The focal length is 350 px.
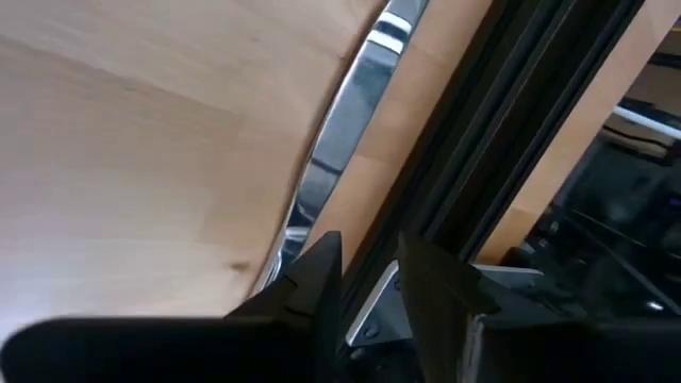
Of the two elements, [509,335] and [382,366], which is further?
[382,366]

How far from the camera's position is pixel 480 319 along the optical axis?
5.9 centimetres

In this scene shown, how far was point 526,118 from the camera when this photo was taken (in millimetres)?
183

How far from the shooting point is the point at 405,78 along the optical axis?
0.139 meters

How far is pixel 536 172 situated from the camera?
0.221m

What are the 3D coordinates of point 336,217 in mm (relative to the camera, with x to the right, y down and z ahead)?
(-1, 12, 154)

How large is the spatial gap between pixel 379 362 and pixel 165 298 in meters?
0.109

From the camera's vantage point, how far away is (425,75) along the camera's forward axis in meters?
0.143

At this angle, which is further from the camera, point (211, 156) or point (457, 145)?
point (457, 145)

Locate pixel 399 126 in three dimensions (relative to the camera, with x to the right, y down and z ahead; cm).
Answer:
(2.6, -2.8, 14.9)

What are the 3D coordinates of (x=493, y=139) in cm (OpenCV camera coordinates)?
(7.8, -2.6, 17.5)

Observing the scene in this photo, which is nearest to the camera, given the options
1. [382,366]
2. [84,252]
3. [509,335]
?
[509,335]

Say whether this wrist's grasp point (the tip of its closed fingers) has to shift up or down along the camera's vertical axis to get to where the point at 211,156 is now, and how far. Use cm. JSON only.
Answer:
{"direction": "up", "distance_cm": 2.9}

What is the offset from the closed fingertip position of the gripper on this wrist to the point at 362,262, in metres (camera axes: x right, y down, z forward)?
(0.001, 0.017, 0.062)

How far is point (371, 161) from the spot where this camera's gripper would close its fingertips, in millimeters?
51

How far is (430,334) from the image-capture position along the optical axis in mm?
81

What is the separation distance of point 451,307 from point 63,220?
0.107m

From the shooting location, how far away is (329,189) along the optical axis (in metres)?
0.144

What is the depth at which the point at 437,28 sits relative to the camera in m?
0.135

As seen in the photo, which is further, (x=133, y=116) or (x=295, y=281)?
(x=133, y=116)

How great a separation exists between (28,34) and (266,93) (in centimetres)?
5.8

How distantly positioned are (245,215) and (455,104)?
0.334 feet

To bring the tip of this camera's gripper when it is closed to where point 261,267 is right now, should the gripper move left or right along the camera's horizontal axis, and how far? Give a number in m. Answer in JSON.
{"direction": "left", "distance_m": 0.043}

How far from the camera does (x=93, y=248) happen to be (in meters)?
0.106

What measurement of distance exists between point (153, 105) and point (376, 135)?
8.3 centimetres

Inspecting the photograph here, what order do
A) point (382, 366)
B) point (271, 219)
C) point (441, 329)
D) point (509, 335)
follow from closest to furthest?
point (509, 335), point (441, 329), point (271, 219), point (382, 366)

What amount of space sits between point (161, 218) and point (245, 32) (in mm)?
65
